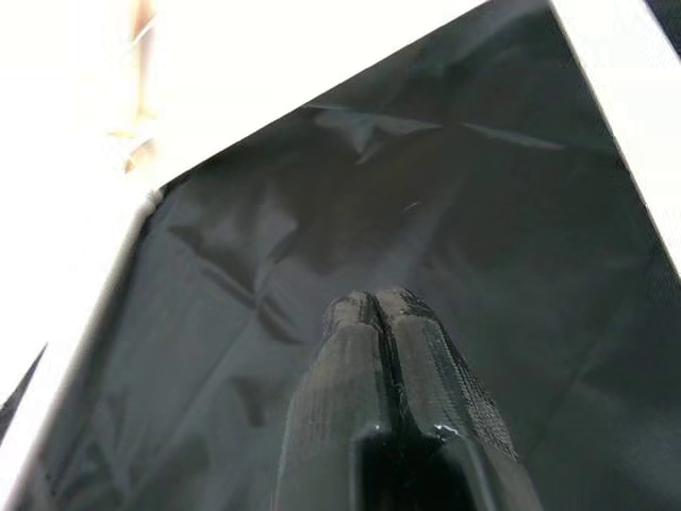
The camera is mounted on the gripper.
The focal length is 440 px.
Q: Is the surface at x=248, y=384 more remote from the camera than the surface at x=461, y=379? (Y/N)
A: Y
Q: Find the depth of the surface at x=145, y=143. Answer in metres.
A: 0.403 m
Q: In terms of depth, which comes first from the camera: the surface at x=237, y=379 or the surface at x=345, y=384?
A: The surface at x=345, y=384
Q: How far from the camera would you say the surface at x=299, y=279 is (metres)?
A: 0.333 m
